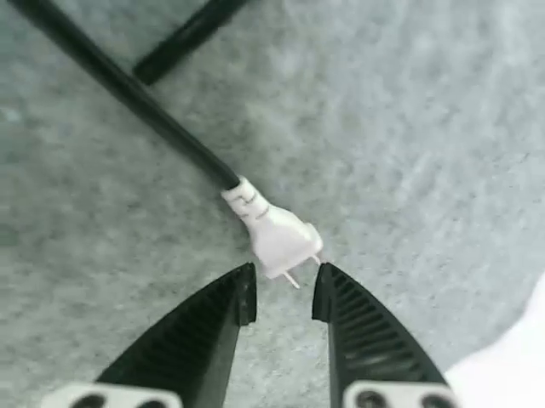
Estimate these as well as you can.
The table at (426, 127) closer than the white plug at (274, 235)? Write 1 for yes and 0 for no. 0
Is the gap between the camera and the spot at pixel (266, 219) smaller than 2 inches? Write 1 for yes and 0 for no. 0
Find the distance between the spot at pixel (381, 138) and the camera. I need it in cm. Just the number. 16.0
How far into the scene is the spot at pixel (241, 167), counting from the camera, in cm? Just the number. 12.4
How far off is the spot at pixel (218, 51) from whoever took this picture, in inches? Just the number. 3.7
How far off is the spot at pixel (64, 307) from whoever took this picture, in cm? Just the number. 11.9
